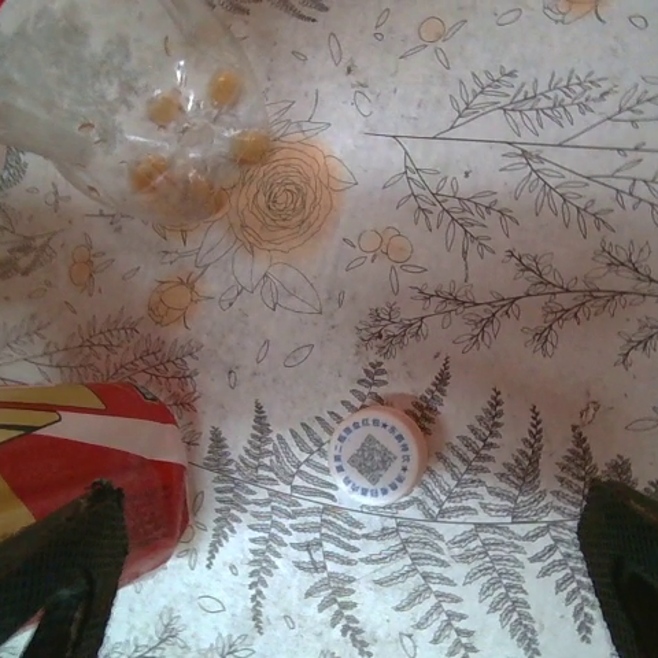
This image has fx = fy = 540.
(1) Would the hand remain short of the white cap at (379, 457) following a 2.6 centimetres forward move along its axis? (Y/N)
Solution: Y
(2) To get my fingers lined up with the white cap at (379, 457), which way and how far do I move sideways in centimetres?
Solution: right: 0.8 centimetres
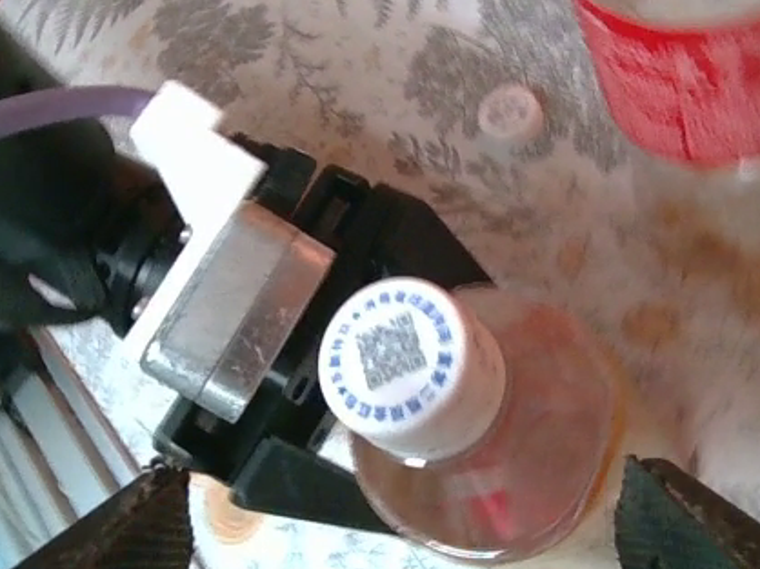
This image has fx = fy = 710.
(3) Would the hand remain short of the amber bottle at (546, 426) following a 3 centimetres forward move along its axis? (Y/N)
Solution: Y
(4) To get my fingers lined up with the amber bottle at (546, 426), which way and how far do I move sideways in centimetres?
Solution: right: 3.0 centimetres
